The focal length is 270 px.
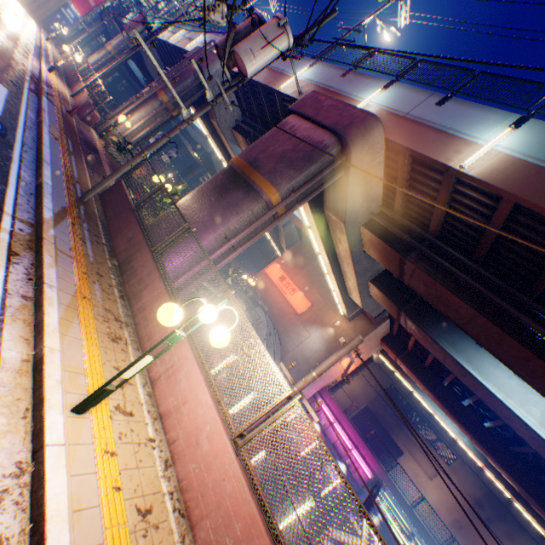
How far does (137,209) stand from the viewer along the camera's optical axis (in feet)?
27.9

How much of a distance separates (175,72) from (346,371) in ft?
70.5

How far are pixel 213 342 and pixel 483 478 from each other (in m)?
47.0

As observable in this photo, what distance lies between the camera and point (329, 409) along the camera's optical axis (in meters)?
24.6

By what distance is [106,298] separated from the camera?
19.4 feet

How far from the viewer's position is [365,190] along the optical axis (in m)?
10.8

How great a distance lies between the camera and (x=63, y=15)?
35469 millimetres

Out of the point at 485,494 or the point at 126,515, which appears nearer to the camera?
the point at 126,515

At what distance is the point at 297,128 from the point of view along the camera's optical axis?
34.2ft

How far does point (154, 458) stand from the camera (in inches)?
163

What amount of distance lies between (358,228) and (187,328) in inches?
369

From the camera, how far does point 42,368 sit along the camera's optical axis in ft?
11.8

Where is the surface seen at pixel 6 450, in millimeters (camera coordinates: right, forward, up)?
(-2748, 2814, -1843)

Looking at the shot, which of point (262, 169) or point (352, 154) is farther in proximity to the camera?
point (262, 169)

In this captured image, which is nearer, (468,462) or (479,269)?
(479,269)

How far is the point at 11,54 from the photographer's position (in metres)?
13.5

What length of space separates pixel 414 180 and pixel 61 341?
11360 millimetres

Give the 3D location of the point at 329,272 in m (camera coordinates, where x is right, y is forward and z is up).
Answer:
(3.58, 17.20, 0.03)

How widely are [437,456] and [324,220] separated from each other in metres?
40.2

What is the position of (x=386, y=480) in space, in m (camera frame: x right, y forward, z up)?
(8.72, 20.91, -15.97)

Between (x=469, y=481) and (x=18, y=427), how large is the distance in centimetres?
4773

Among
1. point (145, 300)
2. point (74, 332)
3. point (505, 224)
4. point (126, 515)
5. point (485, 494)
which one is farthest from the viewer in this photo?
point (485, 494)

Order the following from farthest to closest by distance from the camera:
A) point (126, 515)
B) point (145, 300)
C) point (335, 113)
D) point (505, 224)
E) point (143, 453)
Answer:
point (335, 113)
point (505, 224)
point (145, 300)
point (143, 453)
point (126, 515)
